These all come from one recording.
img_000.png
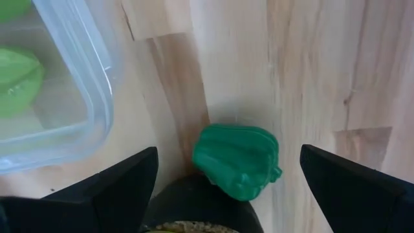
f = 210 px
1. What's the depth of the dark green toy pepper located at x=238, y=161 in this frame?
About 4.9 in.
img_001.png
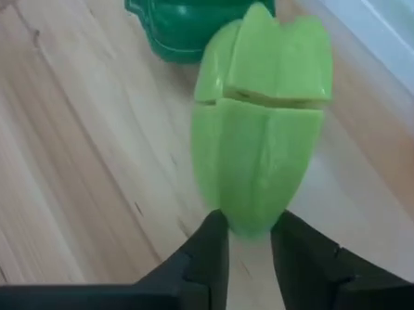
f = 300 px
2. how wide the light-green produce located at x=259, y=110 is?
Close to 1.6 in.
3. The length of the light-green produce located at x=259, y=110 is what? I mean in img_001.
Somewhere around 2.7 in.
